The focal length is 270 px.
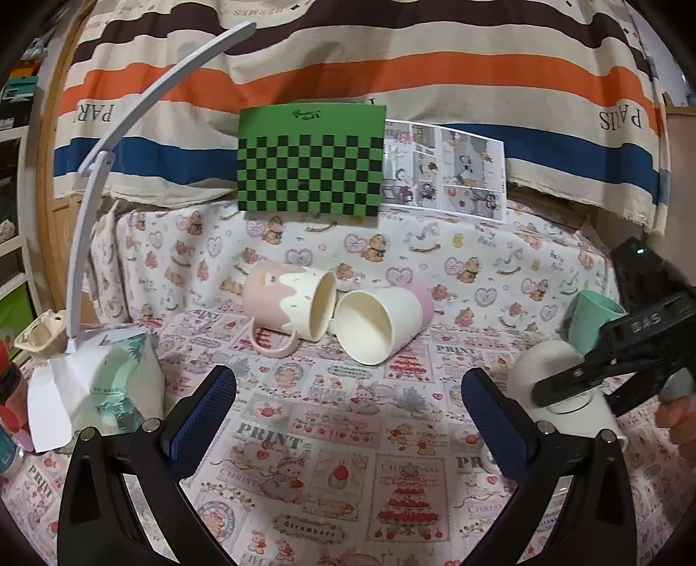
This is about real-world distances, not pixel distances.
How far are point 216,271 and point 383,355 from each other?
0.256 meters

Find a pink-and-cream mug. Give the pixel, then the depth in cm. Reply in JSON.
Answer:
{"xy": [287, 309], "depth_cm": 27.4}

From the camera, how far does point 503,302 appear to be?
0.346 metres

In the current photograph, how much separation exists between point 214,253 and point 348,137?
0.238 meters

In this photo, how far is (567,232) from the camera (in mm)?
375

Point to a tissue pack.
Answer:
(109, 392)

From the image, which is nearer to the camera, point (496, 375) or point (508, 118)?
point (496, 375)

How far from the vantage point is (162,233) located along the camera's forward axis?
1.149ft

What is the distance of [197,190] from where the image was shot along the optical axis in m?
0.352

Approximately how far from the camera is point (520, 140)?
1.116 feet

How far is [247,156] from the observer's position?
27.4 centimetres

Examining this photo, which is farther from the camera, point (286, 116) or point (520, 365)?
point (286, 116)

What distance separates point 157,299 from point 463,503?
1.706ft

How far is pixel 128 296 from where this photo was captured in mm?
379

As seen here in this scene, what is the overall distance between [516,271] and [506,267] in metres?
0.019

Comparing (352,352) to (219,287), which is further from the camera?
(219,287)

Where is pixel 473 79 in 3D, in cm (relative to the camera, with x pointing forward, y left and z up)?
(31.2, -21.8, 36.4)

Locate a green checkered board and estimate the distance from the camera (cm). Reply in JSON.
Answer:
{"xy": [311, 165], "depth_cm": 27.6}

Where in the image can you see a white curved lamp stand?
(91, 200)

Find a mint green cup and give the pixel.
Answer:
[592,318]

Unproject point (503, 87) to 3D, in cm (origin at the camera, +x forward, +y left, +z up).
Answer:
(29.9, -27.0, 34.9)

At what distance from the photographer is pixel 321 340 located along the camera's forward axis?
12.45 inches

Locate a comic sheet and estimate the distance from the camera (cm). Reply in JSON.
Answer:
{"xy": [444, 170], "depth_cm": 38.2}
